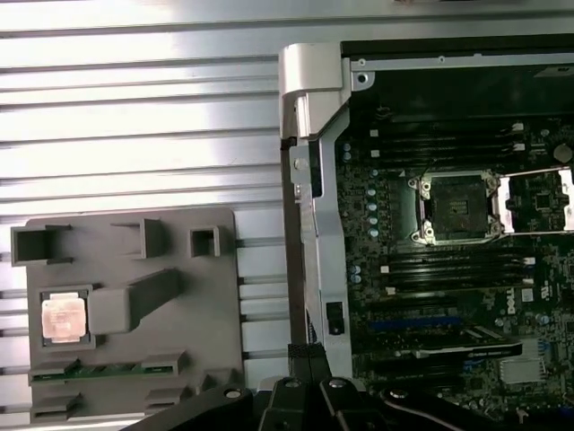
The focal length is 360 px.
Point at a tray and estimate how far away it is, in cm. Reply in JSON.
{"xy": [178, 313], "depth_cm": 37.2}
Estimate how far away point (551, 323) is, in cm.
36.6
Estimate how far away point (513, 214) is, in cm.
36.5
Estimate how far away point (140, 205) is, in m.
0.38
